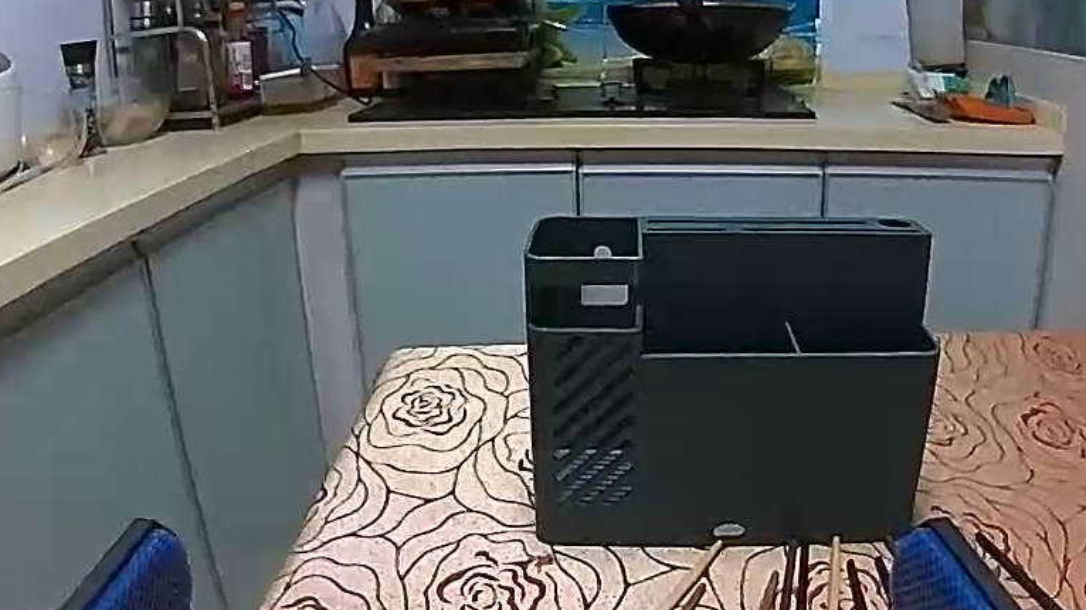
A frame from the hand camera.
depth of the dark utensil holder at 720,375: 0.42 metres
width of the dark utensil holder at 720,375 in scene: 0.21 metres
